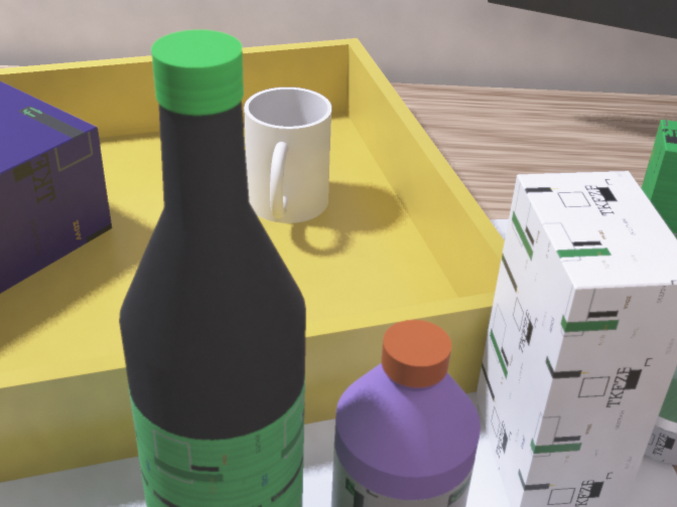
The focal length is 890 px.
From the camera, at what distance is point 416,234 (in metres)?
0.72

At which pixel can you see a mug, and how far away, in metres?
[288, 153], 0.691 metres

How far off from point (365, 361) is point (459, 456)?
151 millimetres

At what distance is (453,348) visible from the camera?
21.99 inches

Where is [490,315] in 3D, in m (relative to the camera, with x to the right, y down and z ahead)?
(0.094, 0.038, 0.550)

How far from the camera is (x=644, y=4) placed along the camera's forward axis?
0.76 meters

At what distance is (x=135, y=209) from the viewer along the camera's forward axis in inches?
29.09

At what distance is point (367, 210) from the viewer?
75.0 centimetres

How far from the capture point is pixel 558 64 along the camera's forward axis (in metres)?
0.96

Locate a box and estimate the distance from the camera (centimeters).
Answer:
[582,337], 42.3 centimeters

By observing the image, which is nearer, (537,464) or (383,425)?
(383,425)

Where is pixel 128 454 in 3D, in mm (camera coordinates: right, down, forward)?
(-126, 121, 533)

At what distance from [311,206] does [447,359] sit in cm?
36.2

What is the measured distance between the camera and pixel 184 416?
1.144 ft

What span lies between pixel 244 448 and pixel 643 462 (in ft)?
0.97

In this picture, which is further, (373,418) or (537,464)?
(537,464)

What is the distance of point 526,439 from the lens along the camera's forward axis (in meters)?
0.48

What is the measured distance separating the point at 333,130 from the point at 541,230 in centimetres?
44.0

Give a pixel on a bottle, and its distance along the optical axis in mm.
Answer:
[406,428], 390 mm
